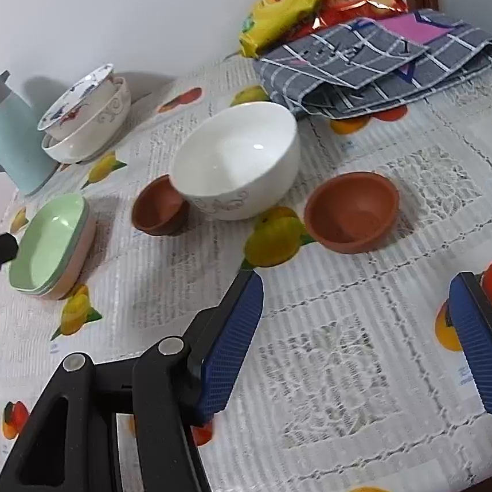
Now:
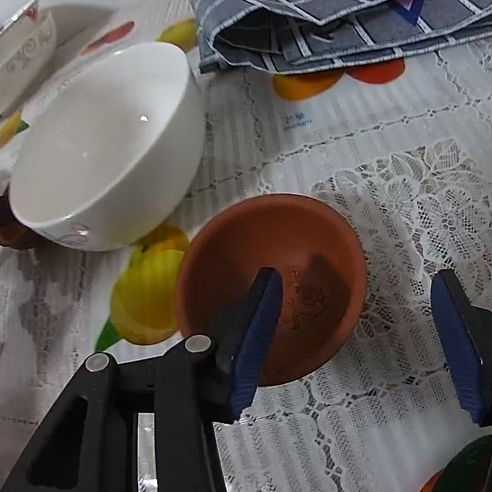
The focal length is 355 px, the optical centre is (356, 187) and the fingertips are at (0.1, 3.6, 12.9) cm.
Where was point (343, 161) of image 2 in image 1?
[378, 161]
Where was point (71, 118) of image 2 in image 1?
[202, 149]
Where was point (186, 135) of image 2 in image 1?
[297, 150]
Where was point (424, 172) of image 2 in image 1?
[422, 161]
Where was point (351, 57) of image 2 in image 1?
[375, 106]
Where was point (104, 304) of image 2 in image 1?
[238, 256]
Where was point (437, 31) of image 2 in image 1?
[424, 85]
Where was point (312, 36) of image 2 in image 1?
[350, 96]
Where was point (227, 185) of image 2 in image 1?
[313, 181]
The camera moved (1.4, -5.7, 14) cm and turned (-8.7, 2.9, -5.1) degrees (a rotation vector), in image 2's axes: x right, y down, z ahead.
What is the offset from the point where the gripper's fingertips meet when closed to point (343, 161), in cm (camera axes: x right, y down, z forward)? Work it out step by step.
Same point in image 1: (378, 161)
Lens distortion: small
With the camera's turn undone = (378, 161) rotated by (8.7, -2.9, 5.1) degrees = (365, 107)
Disparity in y = 107 - 161 = -54 px
Pixels from centre = 107 - 187 = -80 px
Depth = (focal length * move down - pixels from centre * move ahead) / disparity = (355 * (-5.7) - (-80) * 14) / (-54) = (-2023.5 - (-1120)) / (-54) = -903.5 / (-54) = 16.7 cm
Right of the camera = (x - centre x) * depth / focal length = (343 - 356) * 16.7 / 355 = -0.6 cm
Down from the camera = (y - centre y) * depth / focal length = (161 - 187) * 16.7 / 355 = -1.2 cm
Offset = (right, down, depth) - fingertips = (-0.6, -1.2, 16.7) - (0.1, 3.6, 12.9) = (-0.7, -4.8, 3.8) cm
If I closed now, would that point be between the fingertips? no
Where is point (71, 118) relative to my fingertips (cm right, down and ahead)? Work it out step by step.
Same point in image 1: (202, 149)
Lens distortion: too large to triangulate
Depth ≈ 16.2 cm
Right of the camera ≈ -17.5 cm
Down from the camera ≈ -4.2 cm
Offset = (right, down, depth) - fingertips = (-17.5, -4.2, 16.2) - (0.1, 3.6, 12.9) = (-17.6, -7.8, 3.3) cm
If I closed now, would that point be between the fingertips? no
